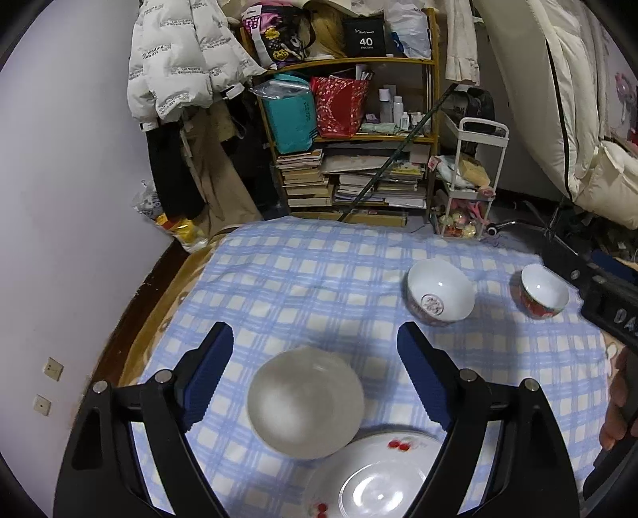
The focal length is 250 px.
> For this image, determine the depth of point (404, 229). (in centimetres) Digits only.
109
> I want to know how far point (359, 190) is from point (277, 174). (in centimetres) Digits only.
37
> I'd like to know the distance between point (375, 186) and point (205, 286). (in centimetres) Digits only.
87
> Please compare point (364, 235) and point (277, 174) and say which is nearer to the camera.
point (364, 235)
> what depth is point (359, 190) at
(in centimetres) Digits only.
105
